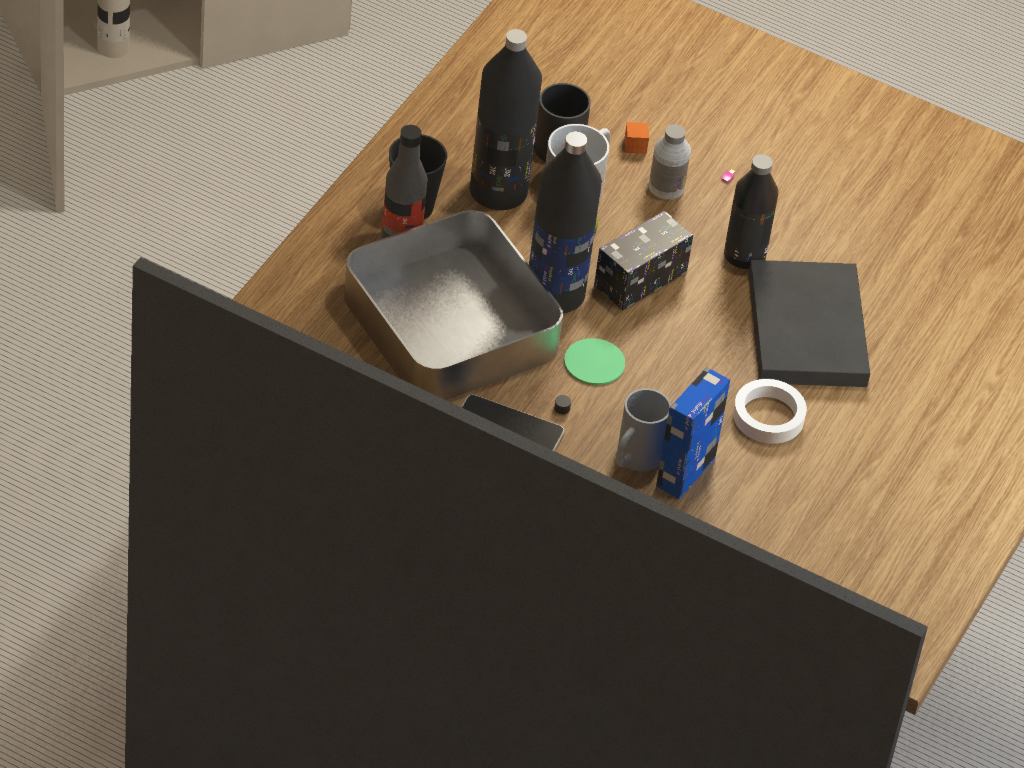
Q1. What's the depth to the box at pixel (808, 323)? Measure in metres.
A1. 5.4 m.

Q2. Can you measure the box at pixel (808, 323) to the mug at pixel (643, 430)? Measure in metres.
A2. 0.4 m.

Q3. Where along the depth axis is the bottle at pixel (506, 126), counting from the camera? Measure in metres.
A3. 5.4 m.

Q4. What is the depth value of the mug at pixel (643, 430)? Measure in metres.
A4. 5.2 m.

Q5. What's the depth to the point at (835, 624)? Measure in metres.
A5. 4.8 m.

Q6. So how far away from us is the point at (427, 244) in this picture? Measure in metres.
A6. 5.5 m.

